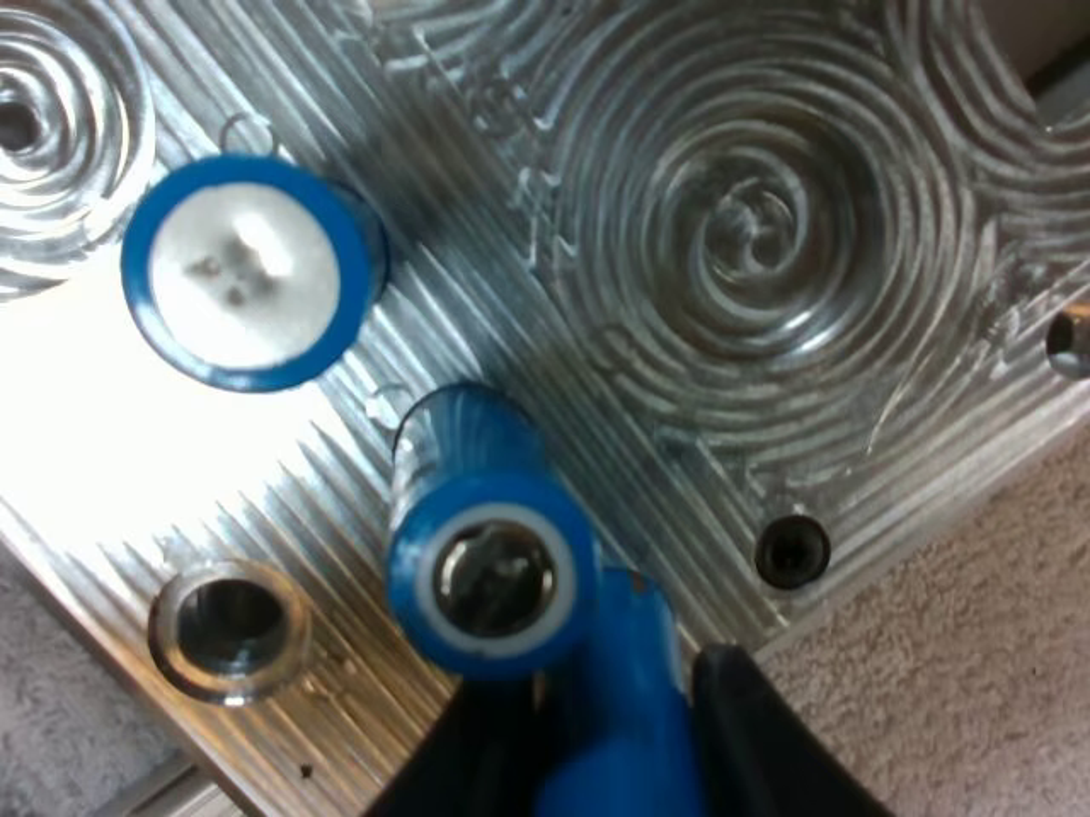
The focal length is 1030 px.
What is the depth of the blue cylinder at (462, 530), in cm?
8.6
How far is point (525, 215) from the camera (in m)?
0.127
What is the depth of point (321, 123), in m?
0.122
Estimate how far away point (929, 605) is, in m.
0.208
